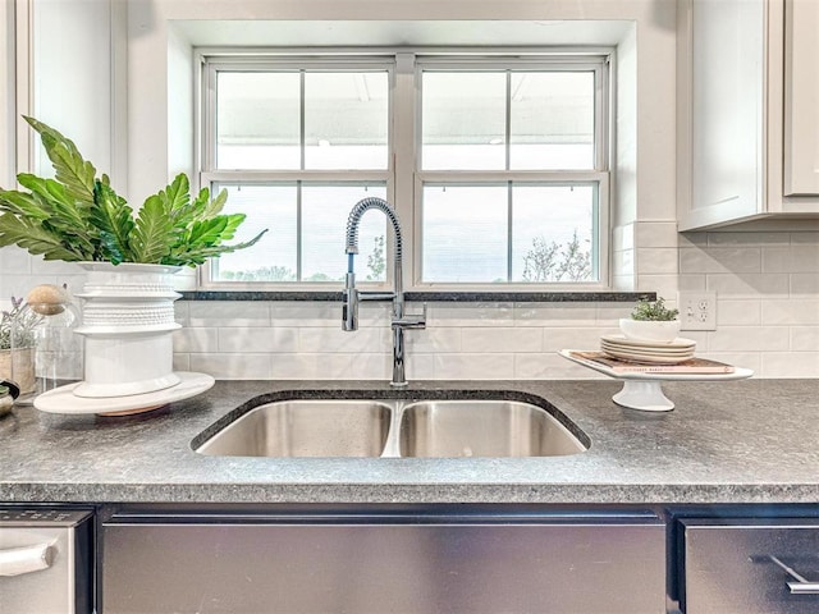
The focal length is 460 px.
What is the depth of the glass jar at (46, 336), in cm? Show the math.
Edge pixels: (32, 288), (32, 401)
Actual size ≈ 27.8 cm
Size in the image = 401 - 288 = 113 px
Depth = focal length * actual size / size in the image = 460 * 27.8 / 113 = 113.2 cm
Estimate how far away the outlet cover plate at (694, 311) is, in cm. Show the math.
Edge pixels: (696, 291), (696, 331)
Actual size ≈ 11.9 cm
Size in the image = 331 - 291 = 40 px
Depth = focal length * actual size / size in the image = 460 * 11.9 / 40 = 136.8 cm
